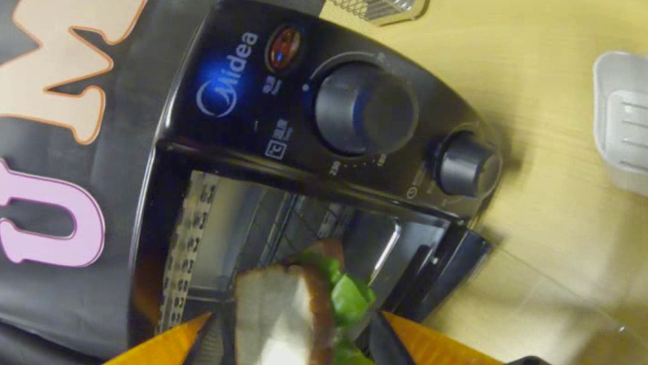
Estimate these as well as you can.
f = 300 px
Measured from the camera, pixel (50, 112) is 38.2 centimetres away.
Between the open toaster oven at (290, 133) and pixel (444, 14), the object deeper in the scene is pixel (444, 14).
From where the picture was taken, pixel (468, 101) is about 21.9 centimetres away.
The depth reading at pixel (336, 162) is 10.9 centimetres.
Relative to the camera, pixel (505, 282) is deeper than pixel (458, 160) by 2.8 centimetres.
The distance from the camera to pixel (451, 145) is 13.5 centimetres.
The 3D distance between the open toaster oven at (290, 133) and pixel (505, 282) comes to 16.9 centimetres.
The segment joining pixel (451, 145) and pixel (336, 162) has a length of 6.4 centimetres.
